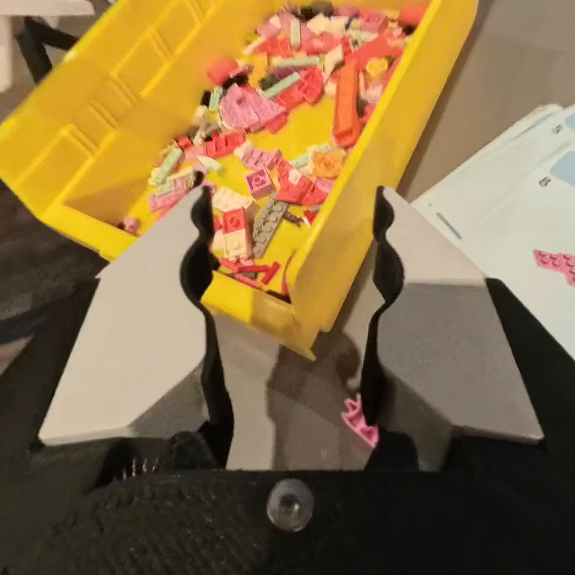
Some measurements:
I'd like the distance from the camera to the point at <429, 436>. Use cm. 7.0 centimeters
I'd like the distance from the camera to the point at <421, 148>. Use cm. 25.4 centimeters
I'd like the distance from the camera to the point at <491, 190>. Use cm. 22.9 centimeters
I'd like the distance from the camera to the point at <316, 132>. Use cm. 28.0 centimeters
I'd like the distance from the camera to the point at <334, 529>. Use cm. 5.3 centimeters
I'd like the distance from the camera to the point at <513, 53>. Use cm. 25.8 centimeters
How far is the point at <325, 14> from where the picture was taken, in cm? 31.5 centimeters
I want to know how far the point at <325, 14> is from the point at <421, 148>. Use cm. 16.6 centimeters
